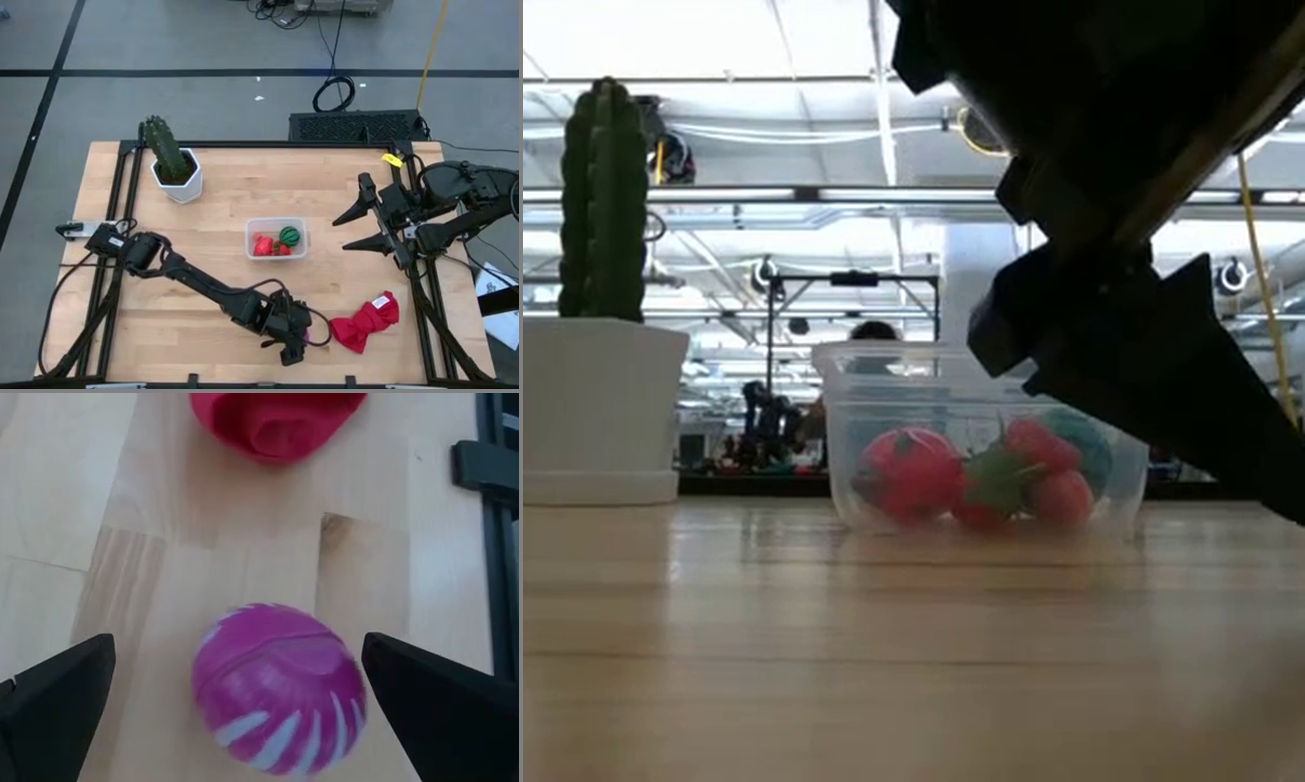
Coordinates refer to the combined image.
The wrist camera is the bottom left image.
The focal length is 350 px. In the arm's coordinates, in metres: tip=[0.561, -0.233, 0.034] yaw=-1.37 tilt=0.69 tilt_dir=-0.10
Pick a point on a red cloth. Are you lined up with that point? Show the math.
Red cloth: at (278, 419)
Going straight down, the gripper lands at: (242, 651)
Error right in the picture ≈ 0.011 m
Error up in the picture ≈ 0.081 m
Picture right, in the arm's axes = (cos(yaw), sin(yaw)) = (cos(-1.37), sin(-1.37)) = (0.199, -0.980)
Picture up, in the arm's axes = (-sin(yaw), cos(yaw)) = (0.980, 0.199)
Move = error right × picture right + error up × picture up = 0.011 × (0.199, -0.980) + 0.081 × (0.980, 0.199) = (0.082, 0.005) m
Goal = tip + move = (0.561, -0.233) + (0.082, 0.005) = (0.643, -0.228) m
Length of the move = √(0.082² + 0.005²) = 0.082 m
Lined up (within 0.02 m)? 0.082 ≥ 0.02, so no
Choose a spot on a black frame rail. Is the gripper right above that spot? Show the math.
Black frame rail: at (501, 521)
Going straight down, the gripper lands at: (242, 651)
Error right in the picture ≈ 0.154 m
Error up in the picture ≈ 0.076 m
Picture right, in the arm's axes = (cos(yaw), sin(yaw)) = (cos(-1.37), sin(-1.37)) = (0.199, -0.980)
Picture up, in the arm's axes = (-sin(yaw), cos(yaw)) = (0.980, 0.199)
Move = error right × picture right + error up × picture up = 0.154 × (0.199, -0.980) + 0.076 × (0.980, 0.199) = (0.105, -0.136) m
Goal = tip + move = (0.561, -0.233) + (0.105, -0.136) = (0.666, -0.369) m
Length of the move = √(0.105² + (-0.136)²) = 0.172 m
Lined up (within 0.02 m)? 0.172 ≥ 0.02, so no
